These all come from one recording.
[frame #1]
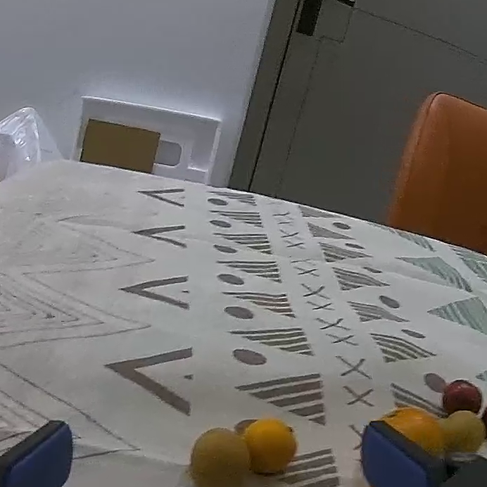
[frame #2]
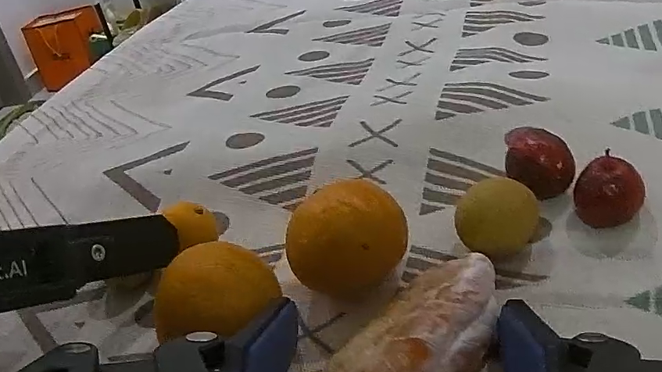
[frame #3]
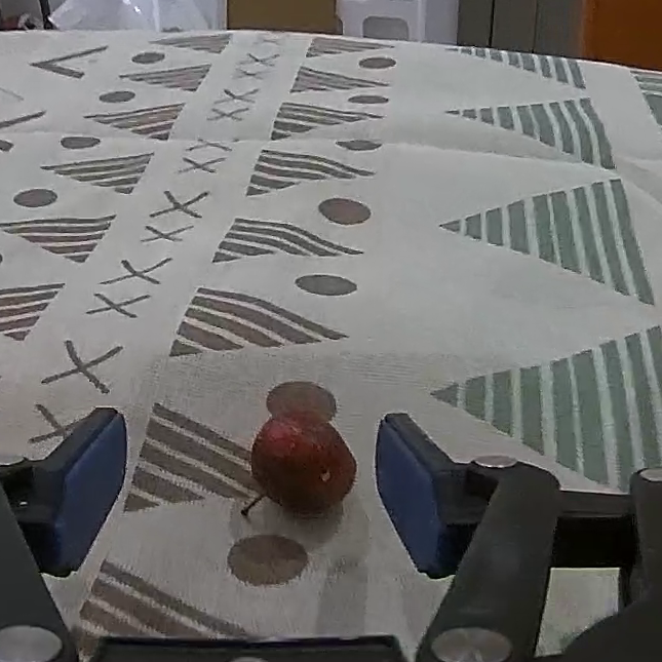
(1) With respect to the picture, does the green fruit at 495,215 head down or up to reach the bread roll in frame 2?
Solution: down
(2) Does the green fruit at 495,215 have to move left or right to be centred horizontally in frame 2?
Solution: left
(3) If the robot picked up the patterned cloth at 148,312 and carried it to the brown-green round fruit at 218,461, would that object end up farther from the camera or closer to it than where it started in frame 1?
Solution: closer
